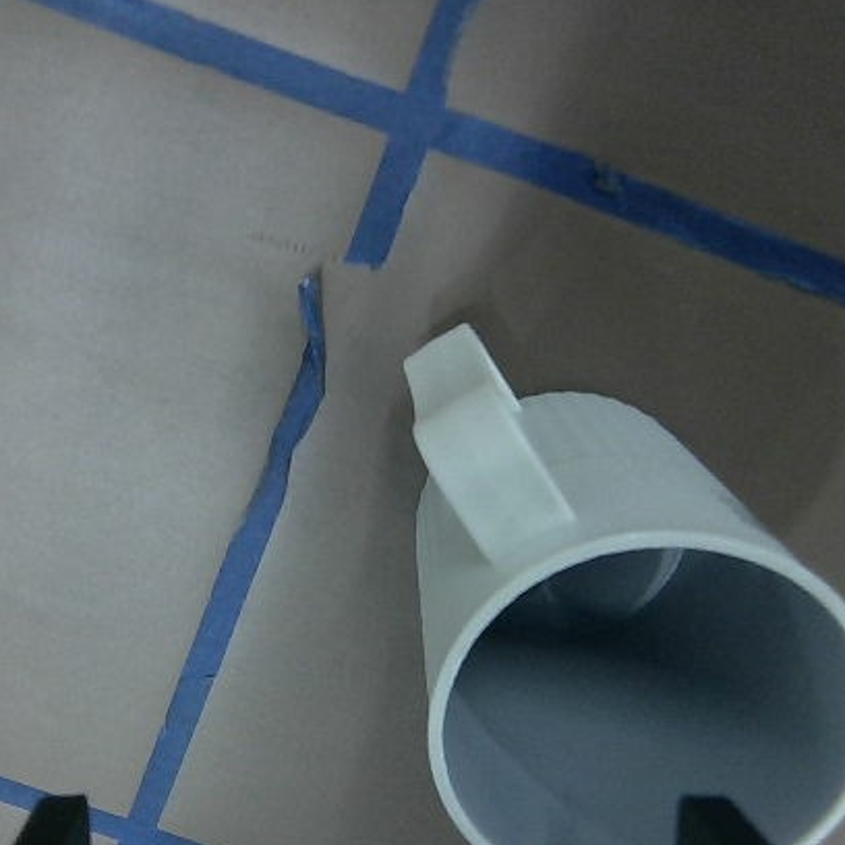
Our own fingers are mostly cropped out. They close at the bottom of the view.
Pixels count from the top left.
Is the robot's tool lined up with the cup, allowing 0.05 m of error?
Answer: no
